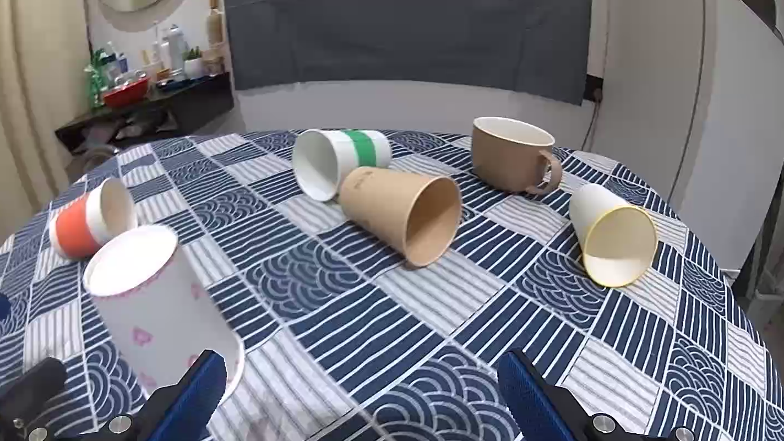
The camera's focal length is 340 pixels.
<question>Sweeping upward from the bottom border of the picture, would the brown mug be reached after the brown paper cup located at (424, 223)?</question>
<answer>yes</answer>
<question>If you stood in front of the camera looking at it, would the brown mug be on your left?</question>
<answer>yes</answer>
